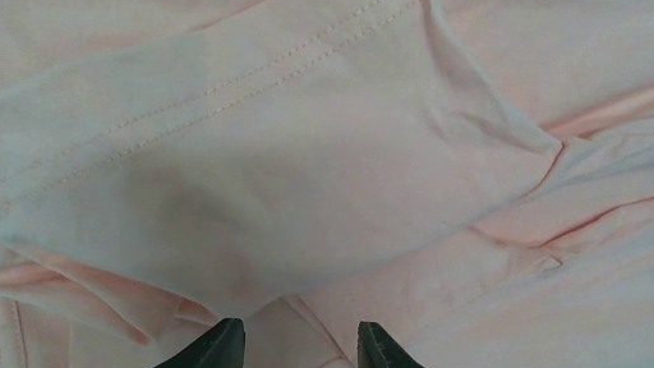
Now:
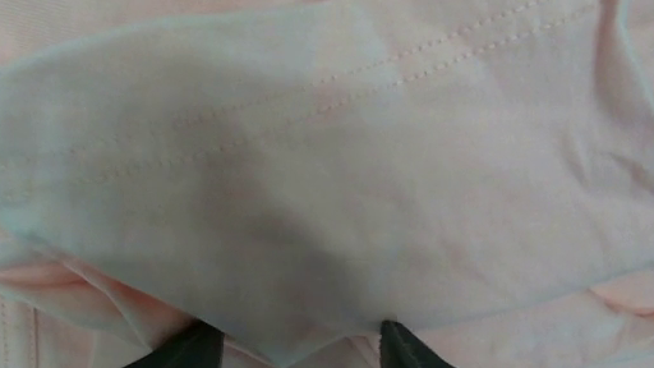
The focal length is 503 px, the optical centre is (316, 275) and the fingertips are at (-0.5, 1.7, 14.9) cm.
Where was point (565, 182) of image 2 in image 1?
[430, 141]
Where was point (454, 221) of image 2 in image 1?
[346, 186]
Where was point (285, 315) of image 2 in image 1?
[226, 279]
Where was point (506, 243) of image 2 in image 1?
[392, 197]
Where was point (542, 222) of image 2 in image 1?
[418, 177]
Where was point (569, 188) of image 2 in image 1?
[434, 146]
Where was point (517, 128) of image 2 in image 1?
[382, 104]
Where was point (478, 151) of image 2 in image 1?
[354, 126]
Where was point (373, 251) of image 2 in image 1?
[284, 218]
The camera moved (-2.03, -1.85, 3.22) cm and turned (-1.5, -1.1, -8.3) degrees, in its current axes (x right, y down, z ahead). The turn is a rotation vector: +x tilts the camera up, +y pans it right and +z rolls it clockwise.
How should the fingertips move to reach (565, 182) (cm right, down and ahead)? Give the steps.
Match in image 1: (430, 141)
Lens distortion: small
Without the rotation = (430, 141) rotated by (1.5, 1.1, 8.3) degrees = (460, 145)
Parallax in x = 460 − 565 = -105 px
Pixels from centre = 460 − 316 = 144 px
Depth = (focal length × move right − pixels from centre × move ahead) ÷ parallax = (503 × (-2.03) − 144 × 3.22) ÷ (-105) = (-1021.09 − 463.68) ÷ (-105) = -1484.77 ÷ (-105) = 14.1 cm
Right of the camera = (x − centre x) × depth ÷ focal length = (565 − 316) × 14.1 ÷ 503 = 7.0 cm
Down from the camera = (y − centre y) × depth ÷ focal length = (182 − 275) × 14.1 ÷ 503 = -2.6 cm
From the fingertips = (right, down, depth) − fingertips = (7.0, -2.6, 14.1) − (-0.5, 1.7, 14.9) = (7.5, -4.3, -0.8) cm
Would closing now pinch that exact spot? no
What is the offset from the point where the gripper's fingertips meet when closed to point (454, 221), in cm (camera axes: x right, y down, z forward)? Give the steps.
Match in image 1: (346, 186)
Lens distortion: small
Without the rotation = (346, 186) rotated by (1.5, 1.1, 8.3) degrees = (369, 178)
Parallax in x = 369 − 454 = -85 px
Pixels from centre = 369 − 316 = 53 px
Depth = (focal length × move right − pixels from centre × move ahead) ÷ parallax = (503 × (-2.03) − 53 × 3.22) ÷ (-85) = (-1021.09 − 170.66) ÷ (-85) = -1191.75 ÷ (-85) = 14.0 cm
Right of the camera = (x − centre x) × depth ÷ focal length = (454 − 316) × 14.0 ÷ 503 = 3.8 cm
Down from the camera = (y − centre y) × depth ÷ focal length = (221 − 275) × 14.0 ÷ 503 = -1.5 cm
From the fingertips = (right, down, depth) − fingertips = (3.8, -1.5, 14.0) − (-0.5, 1.7, 14.9) = (4.3, -3.2, -0.9) cm
Would closing now pinch that exact spot? no
